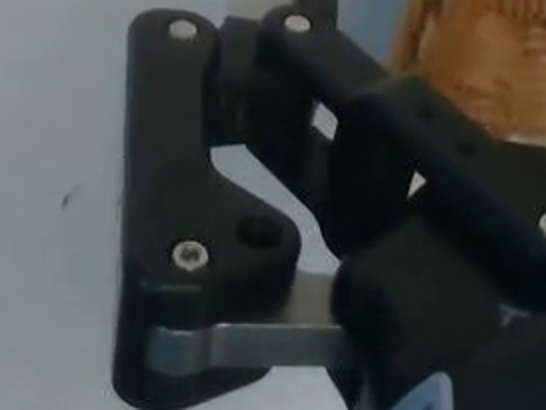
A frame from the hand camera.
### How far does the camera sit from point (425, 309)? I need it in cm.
13.4

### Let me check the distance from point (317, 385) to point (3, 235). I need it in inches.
6.4

